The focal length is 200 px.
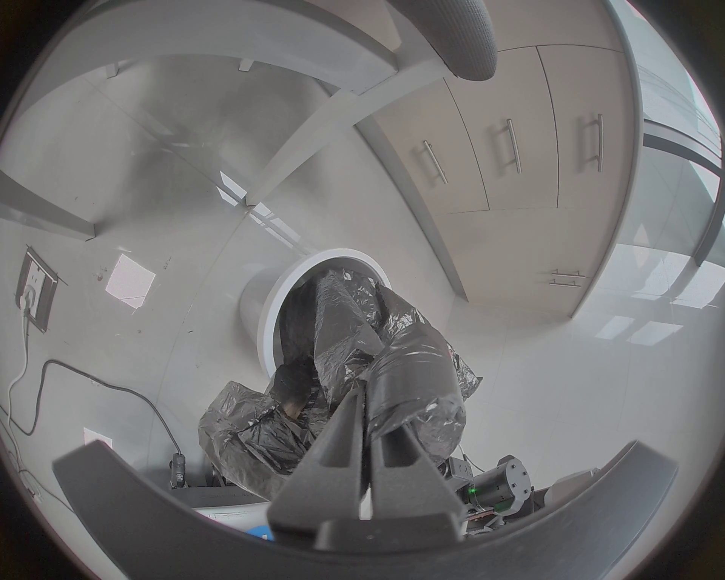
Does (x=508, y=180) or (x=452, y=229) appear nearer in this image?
(x=508, y=180)

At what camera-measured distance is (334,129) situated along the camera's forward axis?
0.16m

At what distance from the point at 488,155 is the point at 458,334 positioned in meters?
1.05

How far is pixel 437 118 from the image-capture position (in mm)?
377

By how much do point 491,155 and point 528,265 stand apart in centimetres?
52.0

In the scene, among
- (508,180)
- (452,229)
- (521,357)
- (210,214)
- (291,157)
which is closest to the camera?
(291,157)

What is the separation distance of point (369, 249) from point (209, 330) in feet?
1.68

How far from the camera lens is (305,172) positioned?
0.45 meters

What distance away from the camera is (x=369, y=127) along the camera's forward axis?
1.716ft

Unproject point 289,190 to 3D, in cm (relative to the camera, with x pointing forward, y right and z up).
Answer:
(42.4, -17.7, 24.2)

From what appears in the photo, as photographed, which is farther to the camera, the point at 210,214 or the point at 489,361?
the point at 489,361

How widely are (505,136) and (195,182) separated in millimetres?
699

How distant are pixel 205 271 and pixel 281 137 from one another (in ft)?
1.18

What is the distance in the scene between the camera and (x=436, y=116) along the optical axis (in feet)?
1.23

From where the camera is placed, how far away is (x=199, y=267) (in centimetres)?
30.7

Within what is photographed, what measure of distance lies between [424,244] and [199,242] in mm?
889

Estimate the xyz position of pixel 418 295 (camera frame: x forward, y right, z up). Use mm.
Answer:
(933, 276, -25)

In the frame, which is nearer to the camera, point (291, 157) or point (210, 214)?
point (291, 157)

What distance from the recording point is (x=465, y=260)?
0.86 metres

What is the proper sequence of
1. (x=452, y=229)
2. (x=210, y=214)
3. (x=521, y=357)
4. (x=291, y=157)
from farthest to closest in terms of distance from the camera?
(x=521, y=357) > (x=452, y=229) > (x=210, y=214) > (x=291, y=157)

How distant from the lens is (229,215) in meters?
0.34

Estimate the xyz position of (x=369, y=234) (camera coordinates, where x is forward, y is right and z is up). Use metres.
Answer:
(0.639, 0.024, 0.187)

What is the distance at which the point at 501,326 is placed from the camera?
1033 millimetres
